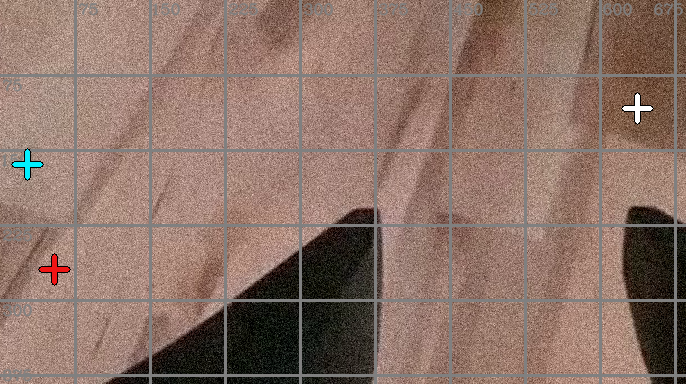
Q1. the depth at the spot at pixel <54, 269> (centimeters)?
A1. approx. 21.8cm

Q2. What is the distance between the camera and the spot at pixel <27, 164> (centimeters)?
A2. approx. 23.3cm

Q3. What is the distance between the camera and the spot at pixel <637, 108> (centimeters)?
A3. approx. 25.2cm

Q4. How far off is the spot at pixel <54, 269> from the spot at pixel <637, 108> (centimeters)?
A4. approx. 19.7cm

